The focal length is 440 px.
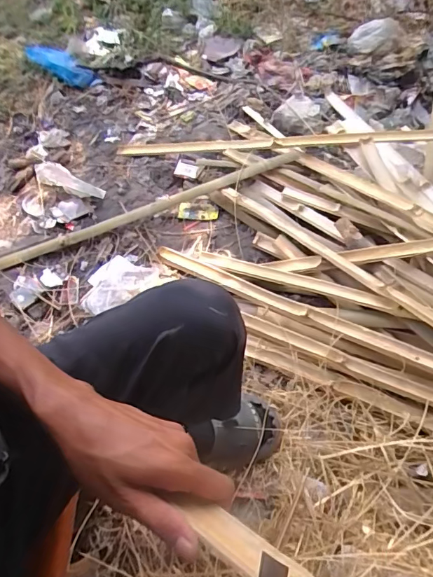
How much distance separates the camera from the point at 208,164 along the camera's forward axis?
3.987ft

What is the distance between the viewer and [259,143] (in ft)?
4.016

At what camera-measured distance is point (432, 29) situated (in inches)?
62.62

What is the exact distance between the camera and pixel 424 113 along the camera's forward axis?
4.675 ft

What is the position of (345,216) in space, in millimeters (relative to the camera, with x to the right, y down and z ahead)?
(323, -181, 1095)

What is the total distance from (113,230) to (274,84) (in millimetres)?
777

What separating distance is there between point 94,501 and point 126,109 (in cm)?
106.6

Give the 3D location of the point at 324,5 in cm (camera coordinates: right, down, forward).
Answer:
(38.8, -101.9, 158.0)

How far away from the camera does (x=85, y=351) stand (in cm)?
50.2

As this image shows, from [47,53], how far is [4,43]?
0.213 meters

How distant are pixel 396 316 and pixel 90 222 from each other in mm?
761

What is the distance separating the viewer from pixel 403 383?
87.6 centimetres

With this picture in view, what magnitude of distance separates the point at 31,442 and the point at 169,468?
0.259m

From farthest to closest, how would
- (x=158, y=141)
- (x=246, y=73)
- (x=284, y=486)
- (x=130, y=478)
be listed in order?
(x=246, y=73) > (x=158, y=141) > (x=284, y=486) > (x=130, y=478)

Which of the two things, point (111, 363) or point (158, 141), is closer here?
point (111, 363)

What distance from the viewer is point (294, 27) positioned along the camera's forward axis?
1529 millimetres

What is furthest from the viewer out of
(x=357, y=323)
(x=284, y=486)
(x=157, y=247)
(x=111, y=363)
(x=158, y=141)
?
(x=158, y=141)

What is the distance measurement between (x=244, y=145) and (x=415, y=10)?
963mm

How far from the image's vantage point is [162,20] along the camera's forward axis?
4.747 ft

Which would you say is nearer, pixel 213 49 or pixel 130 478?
pixel 130 478

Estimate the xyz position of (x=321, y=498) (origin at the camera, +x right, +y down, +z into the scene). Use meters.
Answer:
(0.187, 0.374, 0.782)

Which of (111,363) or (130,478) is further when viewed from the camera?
(111,363)

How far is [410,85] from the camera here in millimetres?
1441
